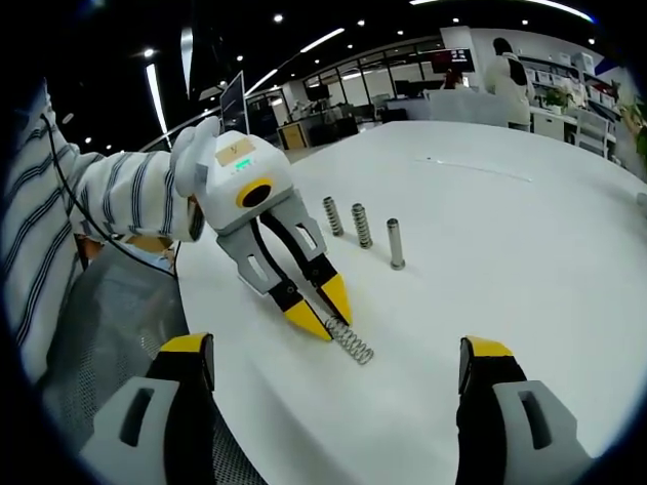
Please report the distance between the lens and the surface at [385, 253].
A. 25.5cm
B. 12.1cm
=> A
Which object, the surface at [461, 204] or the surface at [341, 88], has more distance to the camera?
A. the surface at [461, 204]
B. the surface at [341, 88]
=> B
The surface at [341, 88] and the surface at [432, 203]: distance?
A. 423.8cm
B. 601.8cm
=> B
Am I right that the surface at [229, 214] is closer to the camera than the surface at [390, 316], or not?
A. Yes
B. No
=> A
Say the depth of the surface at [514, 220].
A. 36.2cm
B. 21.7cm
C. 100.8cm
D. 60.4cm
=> B
